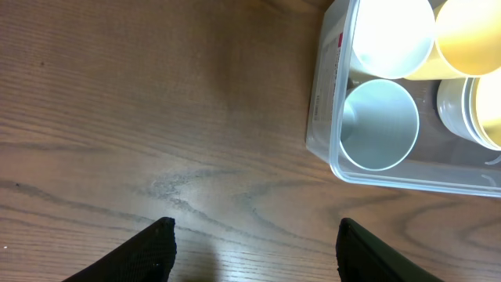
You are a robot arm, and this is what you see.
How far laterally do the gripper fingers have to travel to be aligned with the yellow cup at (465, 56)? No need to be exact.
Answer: 20 cm to the right, more or less.
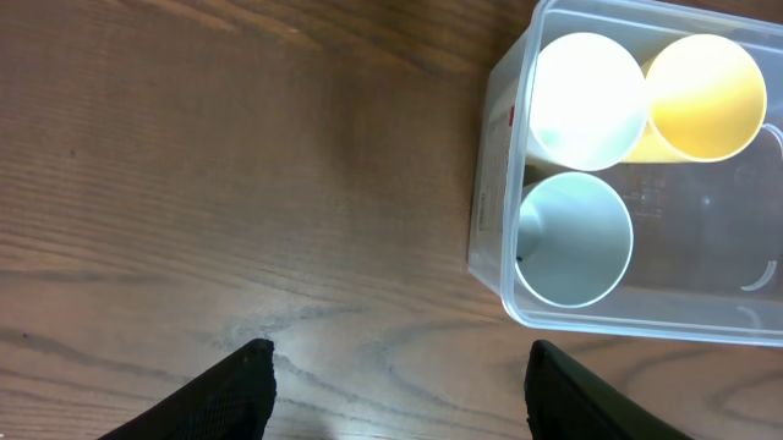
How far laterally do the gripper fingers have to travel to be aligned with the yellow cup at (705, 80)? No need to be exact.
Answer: 20 cm to the right, more or less.
